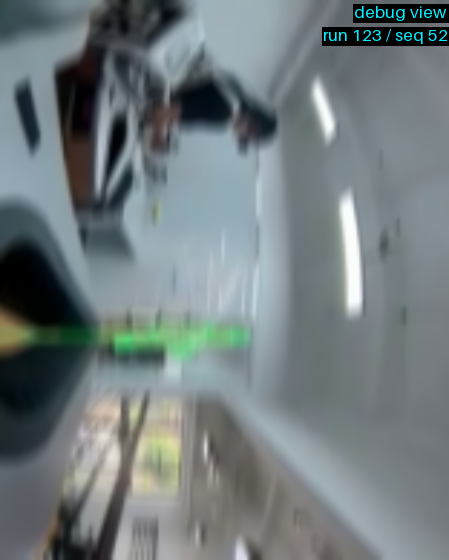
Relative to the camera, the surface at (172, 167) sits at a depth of three hundred ten centimetres.
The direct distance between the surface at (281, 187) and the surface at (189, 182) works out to one hundred forty-seven centimetres.
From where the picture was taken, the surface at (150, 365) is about two hundred ninety-four centimetres away.
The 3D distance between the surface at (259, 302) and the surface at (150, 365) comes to one hundred ninety-five centimetres.
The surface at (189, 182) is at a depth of three hundred ten centimetres.
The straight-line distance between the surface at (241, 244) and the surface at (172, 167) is one hundred fifty-nine centimetres.
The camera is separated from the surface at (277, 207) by three hundred thirty-three centimetres.
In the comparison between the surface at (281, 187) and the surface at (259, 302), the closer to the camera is the surface at (259, 302).
